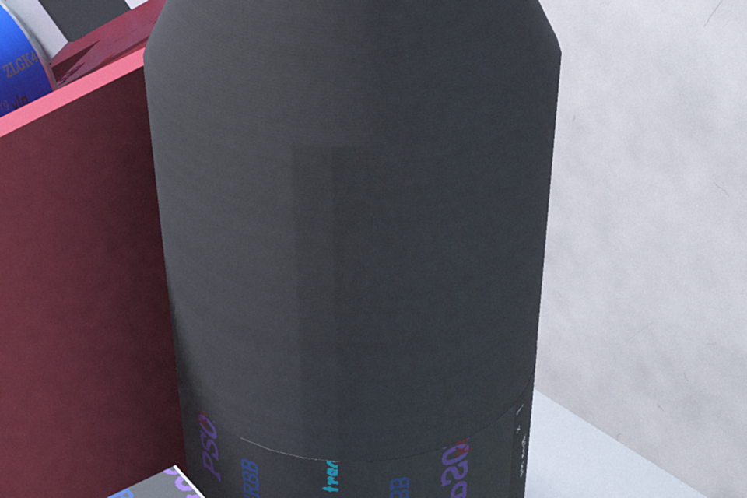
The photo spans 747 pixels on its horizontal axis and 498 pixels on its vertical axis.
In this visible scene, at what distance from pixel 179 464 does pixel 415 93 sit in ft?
0.533

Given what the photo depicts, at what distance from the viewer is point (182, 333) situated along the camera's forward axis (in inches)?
11.33

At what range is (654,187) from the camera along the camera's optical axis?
31.32 inches

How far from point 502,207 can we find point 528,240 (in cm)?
1.7

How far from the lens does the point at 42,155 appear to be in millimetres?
277

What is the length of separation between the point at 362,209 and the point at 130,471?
13.3cm

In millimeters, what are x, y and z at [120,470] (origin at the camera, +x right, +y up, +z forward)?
(-66, -58, 336)

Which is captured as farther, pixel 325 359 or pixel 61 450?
pixel 61 450

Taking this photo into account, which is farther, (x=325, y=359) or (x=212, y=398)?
(x=212, y=398)

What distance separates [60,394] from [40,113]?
0.072 meters

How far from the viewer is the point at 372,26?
0.234 meters

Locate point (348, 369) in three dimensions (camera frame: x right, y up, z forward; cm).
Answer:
(-0.5, -2.5, 26.5)

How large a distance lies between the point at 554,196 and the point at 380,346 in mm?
618

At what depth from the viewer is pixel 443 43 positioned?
238 mm

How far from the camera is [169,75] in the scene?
25.2 centimetres

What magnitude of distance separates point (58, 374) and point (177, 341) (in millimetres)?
33

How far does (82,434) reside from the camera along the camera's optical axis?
319 mm

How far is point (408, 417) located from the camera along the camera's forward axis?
27.4cm

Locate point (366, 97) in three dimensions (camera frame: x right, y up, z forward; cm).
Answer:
(-0.1, 2.8, 23.5)

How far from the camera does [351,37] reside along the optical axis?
0.234 meters

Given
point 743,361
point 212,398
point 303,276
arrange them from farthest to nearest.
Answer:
point 743,361 > point 212,398 > point 303,276

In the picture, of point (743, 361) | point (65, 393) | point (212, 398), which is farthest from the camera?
point (743, 361)

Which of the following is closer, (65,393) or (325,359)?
(325,359)
